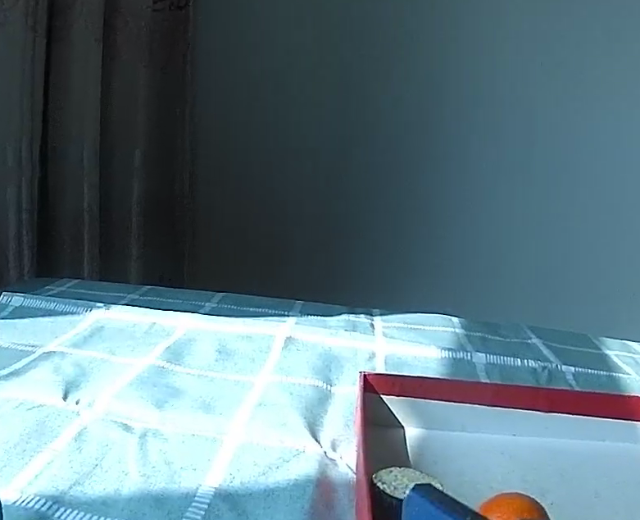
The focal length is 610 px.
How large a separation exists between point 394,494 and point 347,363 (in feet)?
0.858

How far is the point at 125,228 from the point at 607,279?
39.39 inches

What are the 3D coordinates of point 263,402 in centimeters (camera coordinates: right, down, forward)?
(-3.7, 9.5, 40.0)

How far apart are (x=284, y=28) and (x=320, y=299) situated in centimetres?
60.7

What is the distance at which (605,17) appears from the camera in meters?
1.085

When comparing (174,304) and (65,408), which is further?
(174,304)

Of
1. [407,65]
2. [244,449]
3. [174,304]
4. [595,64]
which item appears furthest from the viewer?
[407,65]

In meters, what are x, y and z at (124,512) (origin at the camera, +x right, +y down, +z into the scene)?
(-0.088, 0.117, 0.256)

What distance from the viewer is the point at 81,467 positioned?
0.946ft

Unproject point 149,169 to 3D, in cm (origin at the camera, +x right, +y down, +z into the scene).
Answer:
(-36.8, -20.5, 130.0)

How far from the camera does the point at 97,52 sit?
1002mm

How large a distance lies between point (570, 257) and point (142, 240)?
904 mm

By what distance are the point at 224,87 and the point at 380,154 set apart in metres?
0.387

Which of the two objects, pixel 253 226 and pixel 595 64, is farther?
pixel 253 226

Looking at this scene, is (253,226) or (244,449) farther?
(253,226)

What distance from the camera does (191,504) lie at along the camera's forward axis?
270 millimetres

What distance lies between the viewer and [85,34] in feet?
3.193

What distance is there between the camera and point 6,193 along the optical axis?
836 mm

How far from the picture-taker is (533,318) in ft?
3.963

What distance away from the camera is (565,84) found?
3.721ft

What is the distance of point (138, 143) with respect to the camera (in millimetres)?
1222

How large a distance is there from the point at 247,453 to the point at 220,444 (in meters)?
0.017

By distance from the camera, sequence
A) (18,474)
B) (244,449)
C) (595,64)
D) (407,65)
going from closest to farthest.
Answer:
(18,474), (244,449), (595,64), (407,65)
